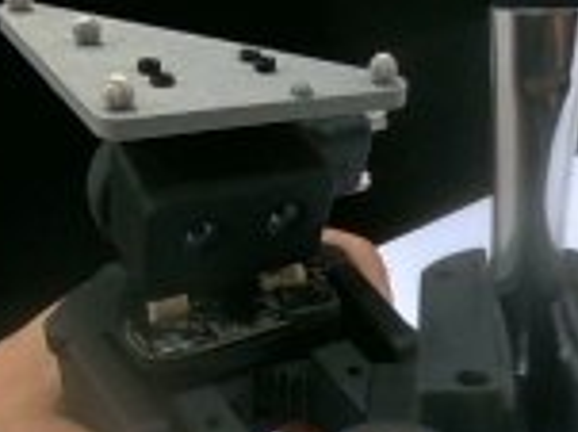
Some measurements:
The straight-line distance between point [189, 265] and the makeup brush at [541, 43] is 12.5cm.
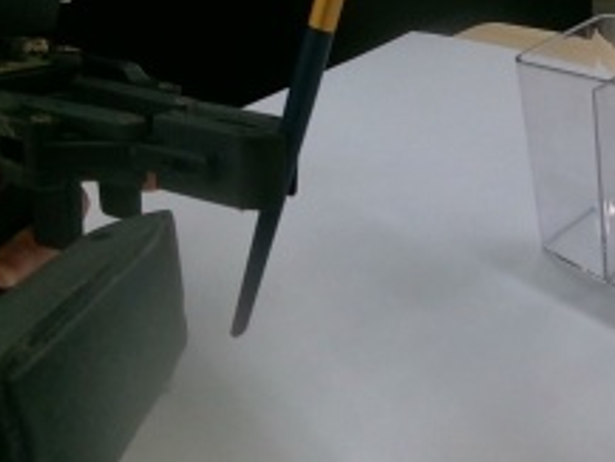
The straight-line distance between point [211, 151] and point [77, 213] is 5.9cm.
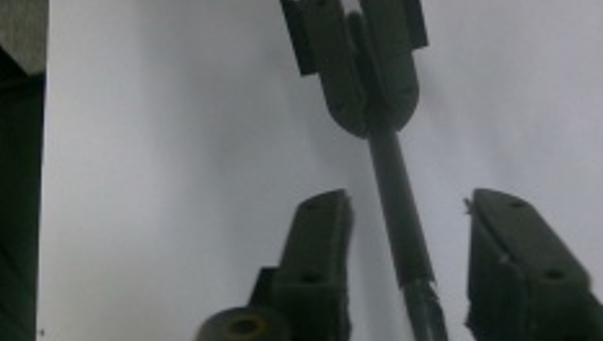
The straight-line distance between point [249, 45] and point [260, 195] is 5.9cm.
